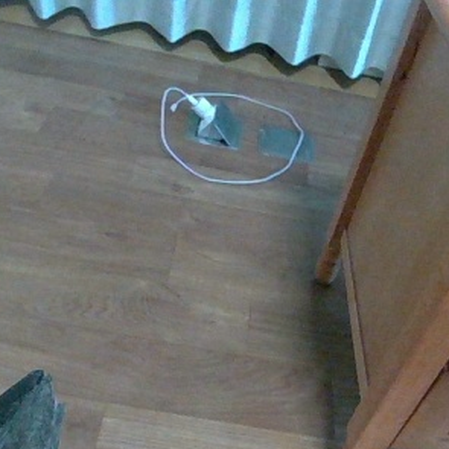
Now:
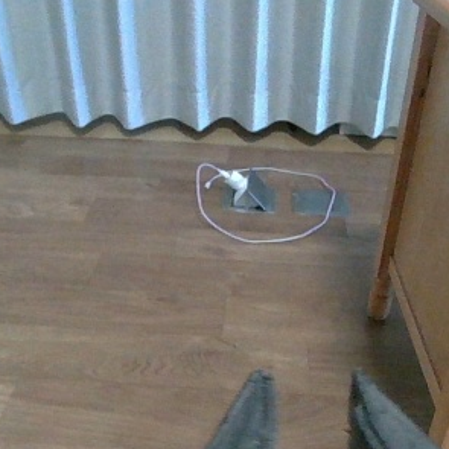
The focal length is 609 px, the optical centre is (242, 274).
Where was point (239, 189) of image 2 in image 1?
[205, 118]
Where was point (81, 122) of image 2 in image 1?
[45, 13]
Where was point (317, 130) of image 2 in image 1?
[295, 60]
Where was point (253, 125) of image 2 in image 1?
[230, 44]
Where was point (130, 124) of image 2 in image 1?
[98, 22]
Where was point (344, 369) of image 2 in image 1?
[283, 332]
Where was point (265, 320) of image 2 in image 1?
[212, 269]
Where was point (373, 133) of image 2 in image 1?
[352, 73]
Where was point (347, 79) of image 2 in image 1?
[334, 10]
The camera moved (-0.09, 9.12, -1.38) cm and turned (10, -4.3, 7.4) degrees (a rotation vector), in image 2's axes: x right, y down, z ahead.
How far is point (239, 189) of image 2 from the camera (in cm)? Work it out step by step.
Match in image 1: (205, 118)
Lens distortion: small
Corrected for the turn = (205, 118) rotated by (-10, 4.3, -7.4) degrees = (239, 230)
Parallax in y = 230 - 189 = 41 px
Pixels from centre = 230 - 274 = -44 px
Depth = (focal length * move down - pixels from centre * move ahead) / parallax = (609 * 9.12 - (-44) * (-1.38)) / 41 = (5554.08 - 60.72) / 41 = 5493.36 / 41 = 134.0 cm
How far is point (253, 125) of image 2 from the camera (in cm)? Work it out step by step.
Match in image 1: (230, 44)
Lens distortion: small
Corrected for the turn = (230, 44) rotated by (-10, 4.3, -7.4) degrees = (254, 159)
Parallax in y = 159 - 125 = 34 px
Pixels from centre = 159 - 274 = -115 px
Depth = (focal length * move down - pixels from centre * move ahead) / parallax = (609 * 9.12 - (-115) * (-1.38)) / 34 = (5554.08 - 158.7) / 34 = 5395.38 / 34 = 158.7 cm
